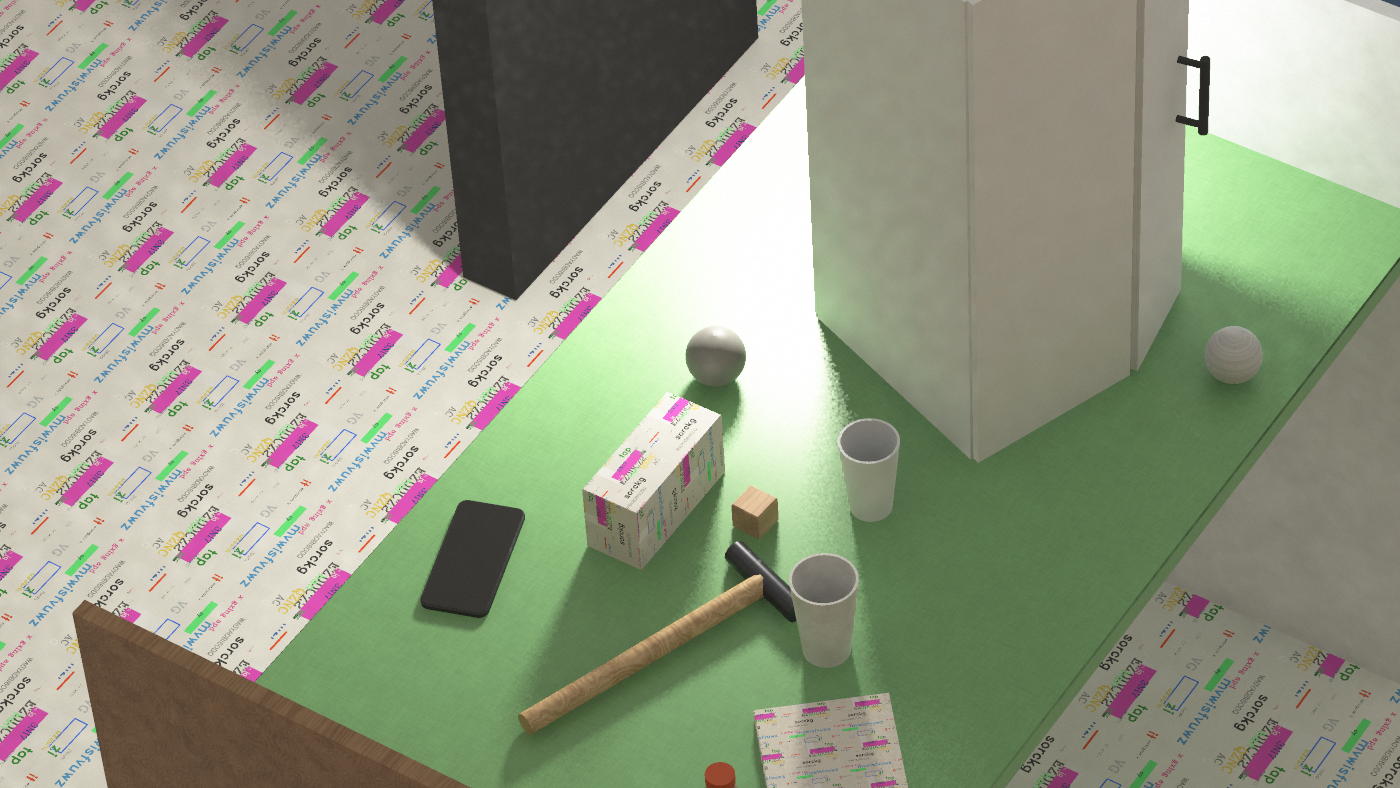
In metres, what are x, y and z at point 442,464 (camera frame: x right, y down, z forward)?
(-0.333, 0.091, 6.747)

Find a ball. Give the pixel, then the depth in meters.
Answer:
[1233, 355], 5.640 meters

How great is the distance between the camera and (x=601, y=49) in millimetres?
6879

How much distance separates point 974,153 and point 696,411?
18.77 inches

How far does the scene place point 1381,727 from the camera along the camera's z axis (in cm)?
637.0

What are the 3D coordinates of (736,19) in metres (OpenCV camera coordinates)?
(0.050, -0.516, 7.195)

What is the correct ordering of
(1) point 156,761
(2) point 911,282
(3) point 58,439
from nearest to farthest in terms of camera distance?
1. (1) point 156,761
2. (2) point 911,282
3. (3) point 58,439

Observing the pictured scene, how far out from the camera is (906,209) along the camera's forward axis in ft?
17.950

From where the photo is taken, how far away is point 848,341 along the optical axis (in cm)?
574.5

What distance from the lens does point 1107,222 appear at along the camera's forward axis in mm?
5504

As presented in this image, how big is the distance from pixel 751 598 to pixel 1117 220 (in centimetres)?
55.6

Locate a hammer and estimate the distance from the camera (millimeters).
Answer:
(670, 637), 5439 millimeters

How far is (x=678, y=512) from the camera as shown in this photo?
5563 mm

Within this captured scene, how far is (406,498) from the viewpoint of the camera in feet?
22.010

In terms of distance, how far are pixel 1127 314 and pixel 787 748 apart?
2.137 ft

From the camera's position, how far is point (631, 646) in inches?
215.12

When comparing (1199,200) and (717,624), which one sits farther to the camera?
(1199,200)

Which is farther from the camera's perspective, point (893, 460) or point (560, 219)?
point (560, 219)

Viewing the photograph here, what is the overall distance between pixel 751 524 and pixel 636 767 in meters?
0.337
